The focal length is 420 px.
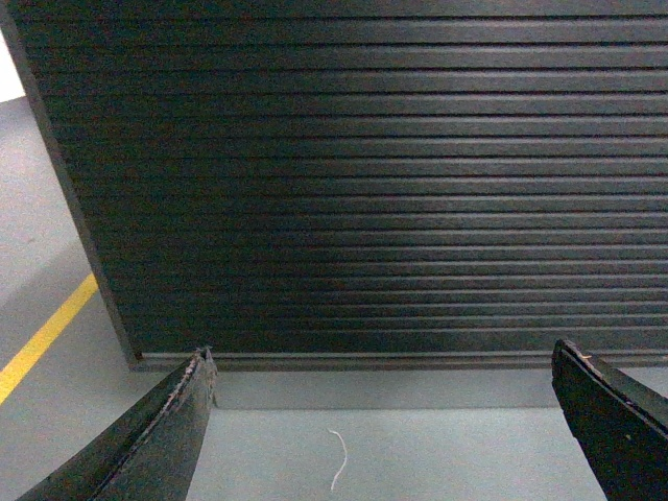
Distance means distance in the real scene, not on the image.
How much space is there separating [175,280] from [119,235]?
0.09 m

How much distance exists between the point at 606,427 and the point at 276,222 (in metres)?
0.46

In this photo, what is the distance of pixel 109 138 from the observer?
1.531 feet

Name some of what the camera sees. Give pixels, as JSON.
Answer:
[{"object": "thread", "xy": [344, 455]}]

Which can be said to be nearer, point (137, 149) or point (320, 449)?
point (137, 149)

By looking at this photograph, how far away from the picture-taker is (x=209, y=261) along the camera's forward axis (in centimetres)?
54.6

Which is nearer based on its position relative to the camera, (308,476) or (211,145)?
(211,145)

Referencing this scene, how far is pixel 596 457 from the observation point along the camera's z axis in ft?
0.28

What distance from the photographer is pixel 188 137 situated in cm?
46.4

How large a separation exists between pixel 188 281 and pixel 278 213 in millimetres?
166

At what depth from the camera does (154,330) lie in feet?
2.01

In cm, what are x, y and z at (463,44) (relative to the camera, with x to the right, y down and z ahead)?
(11.6, -20.9, 40.7)

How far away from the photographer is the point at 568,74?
16.86 inches

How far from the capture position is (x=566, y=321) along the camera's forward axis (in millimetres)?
596

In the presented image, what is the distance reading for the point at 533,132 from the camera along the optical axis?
45.6 centimetres

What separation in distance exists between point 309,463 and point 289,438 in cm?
5.4

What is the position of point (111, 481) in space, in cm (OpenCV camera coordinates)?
(-3.6, 3.4, 6.3)

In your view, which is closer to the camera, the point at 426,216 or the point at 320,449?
the point at 426,216
